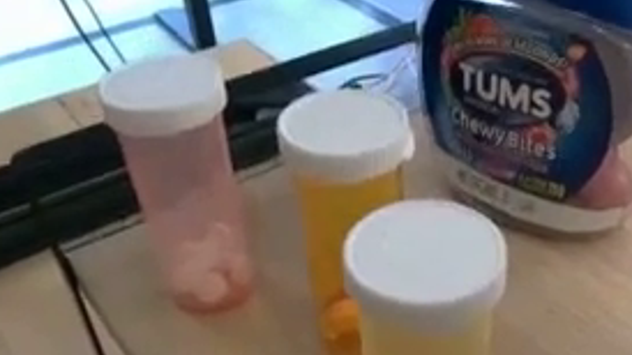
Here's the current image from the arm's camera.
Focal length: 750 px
Query: distance from camera to point (144, 164)? A rough figure will do. Answer in a sentence.
Result: That's 18cm.
Query: In three-dimensional space, how far apart are point (420, 268) and point (587, 257)? A rough figure will do. Tell me briefly.
Result: Roughly 10cm in a straight line.
Query: Find the distance between point (95, 150) and the camera. A rough figure will do. Answer in a sentence.
Result: Its depth is about 52cm.
Query: Is point (51, 236) or point (324, 123) the nearer one? Answer in a sentence.
Result: The closer one is point (324, 123).
Query: What's the distance from my viewpoint to point (420, 268)? A rough figure will do. Tell me briefly.
Result: Somewhere near 11cm.
